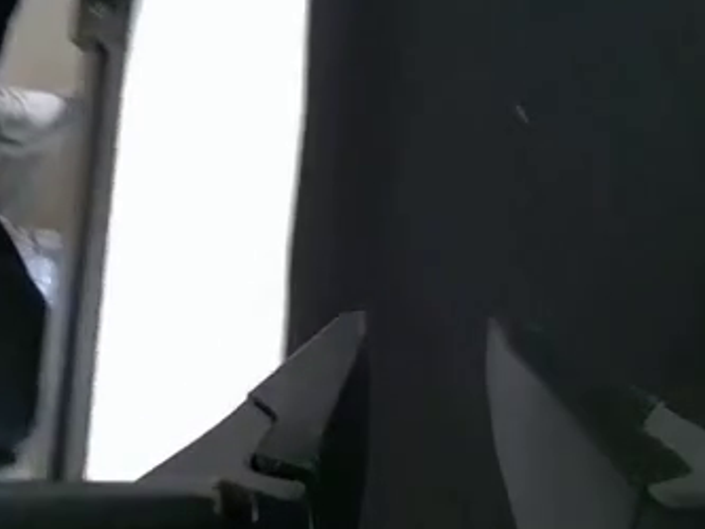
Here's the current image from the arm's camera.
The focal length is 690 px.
Of pixel column 286, row 487 and pixel column 454, row 464, the camera is farther from pixel column 454, row 464.
The black garment at column 653, row 121 has a depth from the camera of one hundred eighty-three millimetres.
The distance from the camera to pixel column 240, row 212 is two hundred twelve millimetres.
